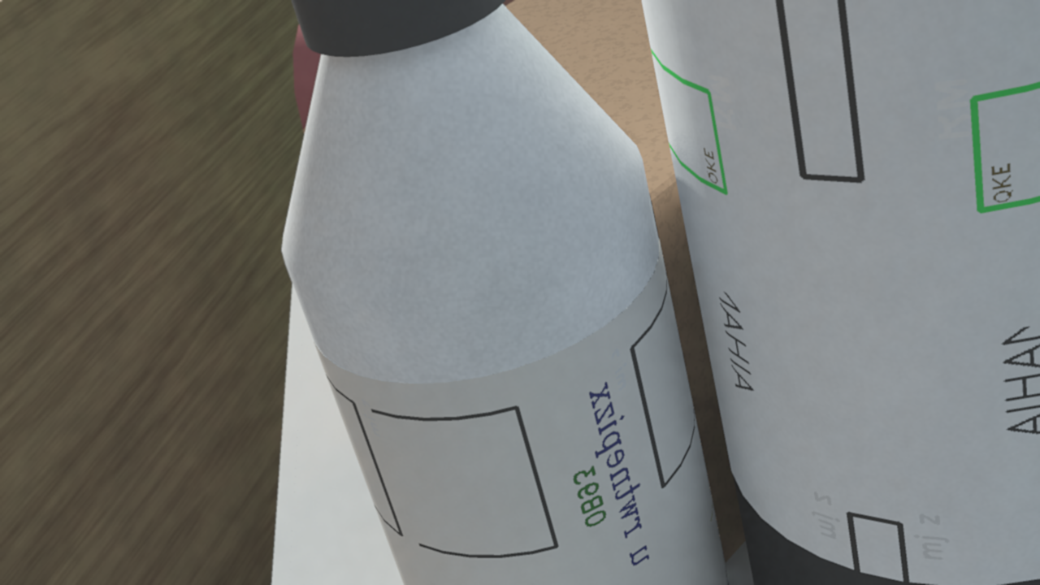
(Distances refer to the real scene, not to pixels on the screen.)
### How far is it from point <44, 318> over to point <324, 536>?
approximately 570 mm

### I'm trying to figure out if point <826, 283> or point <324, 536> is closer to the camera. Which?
point <826, 283>

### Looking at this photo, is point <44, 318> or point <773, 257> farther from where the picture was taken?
point <44, 318>

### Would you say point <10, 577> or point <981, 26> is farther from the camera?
point <10, 577>

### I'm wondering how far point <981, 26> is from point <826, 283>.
approximately 40 mm

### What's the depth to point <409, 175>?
approximately 182 mm

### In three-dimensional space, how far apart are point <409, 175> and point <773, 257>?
approximately 50 mm

